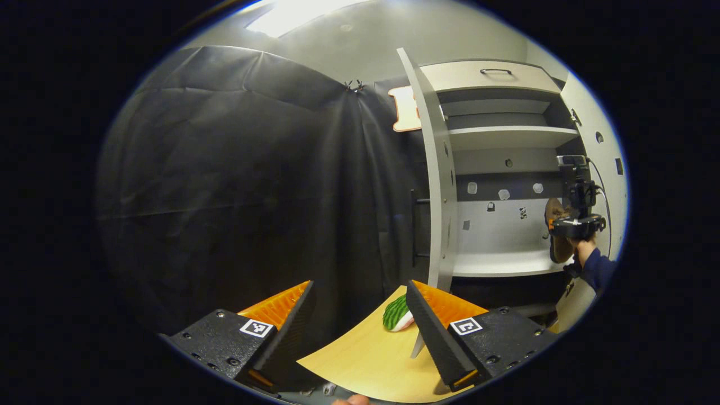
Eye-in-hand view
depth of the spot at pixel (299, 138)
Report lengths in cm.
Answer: Around 52.8 cm.
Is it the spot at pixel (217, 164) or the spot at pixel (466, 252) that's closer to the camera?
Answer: It looks like the spot at pixel (217, 164) is nearer.
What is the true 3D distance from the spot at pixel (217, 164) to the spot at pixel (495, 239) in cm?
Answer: Roughly 95.9 cm in a straight line.
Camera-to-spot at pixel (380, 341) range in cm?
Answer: The spot at pixel (380, 341) sits about 46.5 cm away.
